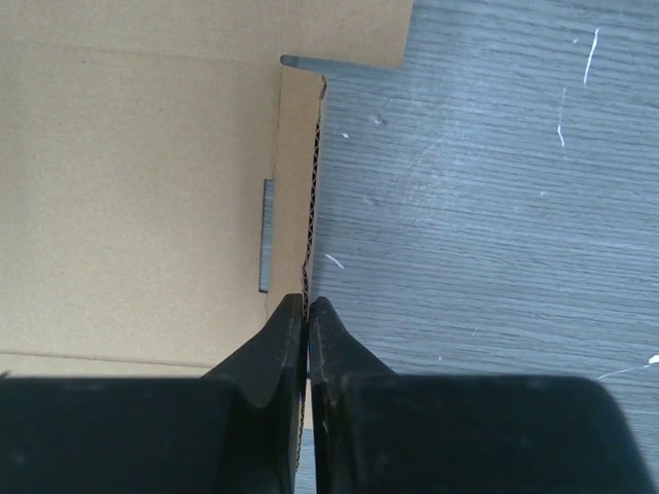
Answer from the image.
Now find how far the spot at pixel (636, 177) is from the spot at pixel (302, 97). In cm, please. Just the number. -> 13.0
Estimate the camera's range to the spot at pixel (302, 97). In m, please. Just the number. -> 0.154
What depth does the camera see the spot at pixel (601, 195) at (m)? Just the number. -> 0.174
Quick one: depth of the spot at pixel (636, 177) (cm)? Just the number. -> 17.2
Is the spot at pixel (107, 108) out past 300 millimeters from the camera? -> no
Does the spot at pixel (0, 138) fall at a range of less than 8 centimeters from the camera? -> no
